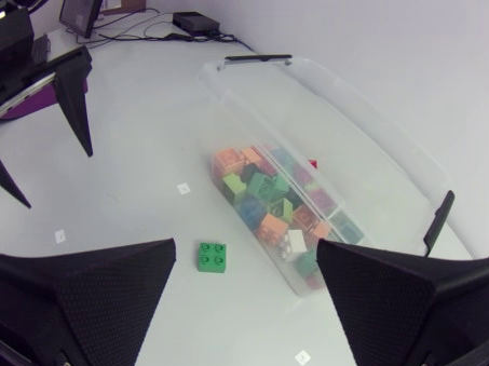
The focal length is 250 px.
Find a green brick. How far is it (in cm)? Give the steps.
Position in the image: (213, 257)
Opposite edges: (197, 257), (226, 257)
Size in the image = 226 - 197 = 29 px
True size: about 3.4 cm
Distance = focal length * true size / size in the image = 250 * 3.4 / 29 = 29.3 cm
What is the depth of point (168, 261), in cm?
10.4
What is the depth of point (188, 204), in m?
0.338
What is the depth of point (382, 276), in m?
0.060
